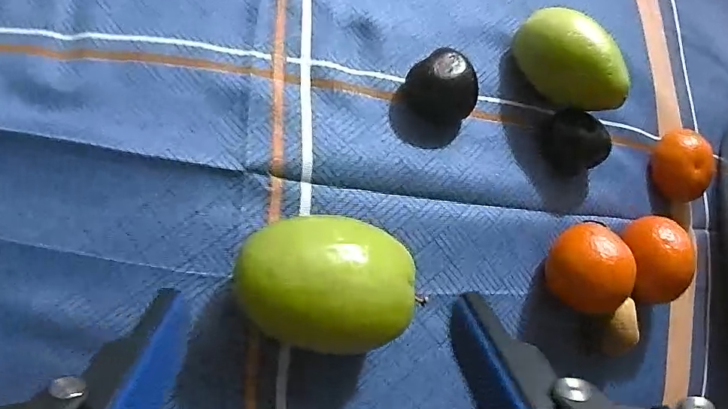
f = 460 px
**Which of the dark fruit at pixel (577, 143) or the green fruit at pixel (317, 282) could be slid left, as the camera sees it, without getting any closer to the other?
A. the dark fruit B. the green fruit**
B

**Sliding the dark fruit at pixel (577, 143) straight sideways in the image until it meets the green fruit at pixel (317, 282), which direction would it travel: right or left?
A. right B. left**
B

